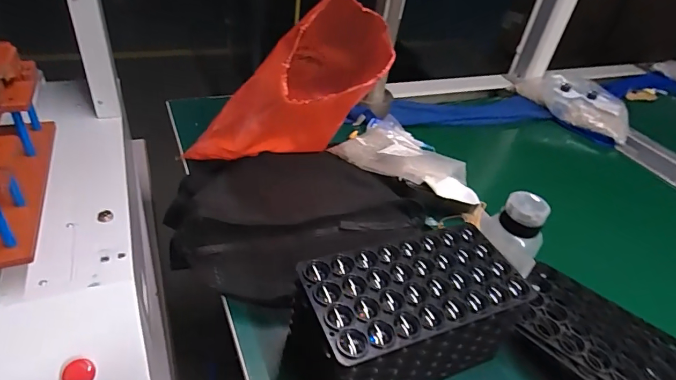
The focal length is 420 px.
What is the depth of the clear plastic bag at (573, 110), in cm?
94.6
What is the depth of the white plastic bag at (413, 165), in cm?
67.3
